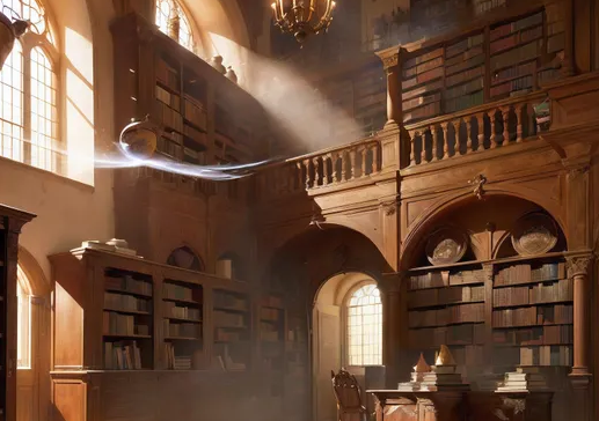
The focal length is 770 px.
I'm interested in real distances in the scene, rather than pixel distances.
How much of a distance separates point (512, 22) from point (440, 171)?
247 centimetres

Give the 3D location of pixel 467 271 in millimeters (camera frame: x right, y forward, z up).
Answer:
(2165, 9974, -784)

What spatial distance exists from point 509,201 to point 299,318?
13.9ft

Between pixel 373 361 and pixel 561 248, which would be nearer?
pixel 561 248

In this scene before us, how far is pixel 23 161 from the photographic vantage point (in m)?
9.19

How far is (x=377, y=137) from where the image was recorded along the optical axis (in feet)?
34.5

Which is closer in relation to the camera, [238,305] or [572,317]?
[572,317]

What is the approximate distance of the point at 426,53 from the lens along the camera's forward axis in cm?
1142

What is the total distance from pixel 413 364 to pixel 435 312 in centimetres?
79

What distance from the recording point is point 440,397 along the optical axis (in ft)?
19.4

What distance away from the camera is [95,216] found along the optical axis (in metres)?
9.63

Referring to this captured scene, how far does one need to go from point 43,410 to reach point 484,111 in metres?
6.14

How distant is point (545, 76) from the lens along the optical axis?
10186 mm

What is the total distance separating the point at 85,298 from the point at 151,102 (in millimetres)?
3044

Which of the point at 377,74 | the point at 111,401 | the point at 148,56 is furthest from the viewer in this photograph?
the point at 377,74

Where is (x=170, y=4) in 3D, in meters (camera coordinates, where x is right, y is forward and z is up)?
(-2.09, 12.52, 3.36)

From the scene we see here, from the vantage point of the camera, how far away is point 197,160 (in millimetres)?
11218

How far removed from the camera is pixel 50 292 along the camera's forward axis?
8534 mm

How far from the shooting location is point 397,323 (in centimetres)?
1027

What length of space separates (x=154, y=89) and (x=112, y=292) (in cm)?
295

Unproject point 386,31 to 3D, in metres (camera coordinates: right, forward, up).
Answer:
(1.41, 12.55, 2.91)

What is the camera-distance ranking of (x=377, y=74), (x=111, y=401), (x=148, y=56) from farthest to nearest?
(x=377, y=74)
(x=148, y=56)
(x=111, y=401)

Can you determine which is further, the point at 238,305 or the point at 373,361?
the point at 373,361
